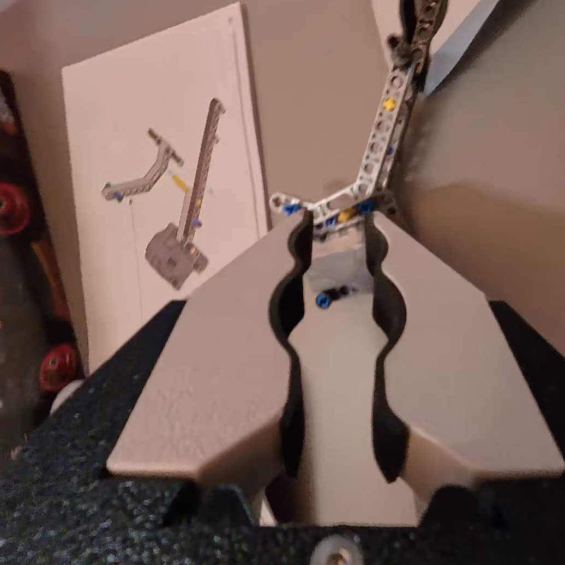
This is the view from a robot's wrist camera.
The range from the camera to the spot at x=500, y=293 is 0.18 m.
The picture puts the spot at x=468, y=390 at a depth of 0.07 m.
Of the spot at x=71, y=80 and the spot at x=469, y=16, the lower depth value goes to the spot at x=469, y=16.
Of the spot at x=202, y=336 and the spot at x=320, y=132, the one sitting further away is the spot at x=320, y=132.
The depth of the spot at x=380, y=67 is 0.20 m.
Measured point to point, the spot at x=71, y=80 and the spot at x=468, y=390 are 0.30 m apart.
